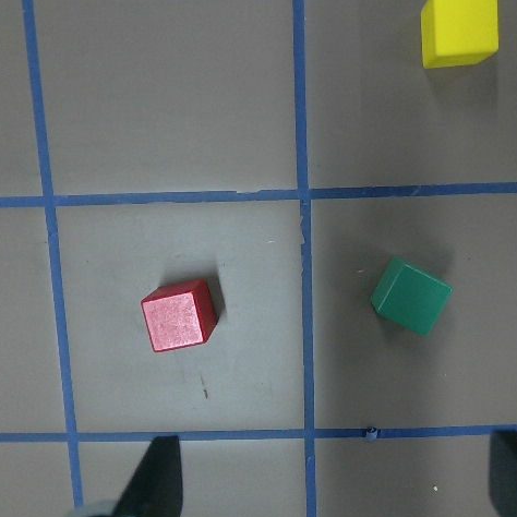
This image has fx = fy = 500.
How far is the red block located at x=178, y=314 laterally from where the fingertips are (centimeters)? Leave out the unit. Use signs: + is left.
11.1

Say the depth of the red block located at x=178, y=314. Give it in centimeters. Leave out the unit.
43.8

